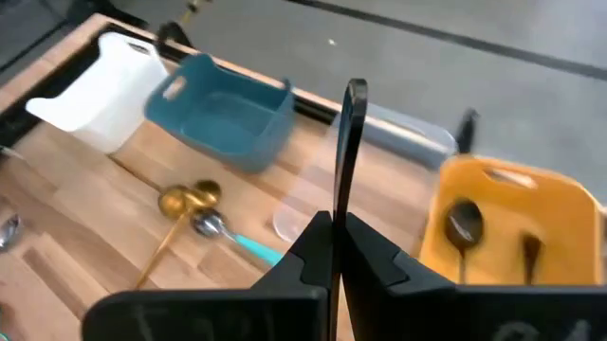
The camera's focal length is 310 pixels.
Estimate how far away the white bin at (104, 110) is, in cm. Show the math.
Actual span ≈ 19.5 cm
Opposite edges: (66, 131), (152, 45)
Span in the image = √((152 − 66)² + (131 − 45)²) = 122 px
Depth = focal length × actual span / span in the image = 310 × 19.5 / 122 = 49.5 cm
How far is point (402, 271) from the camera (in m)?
0.064
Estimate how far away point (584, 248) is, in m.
0.277
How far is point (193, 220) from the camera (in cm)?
43.5
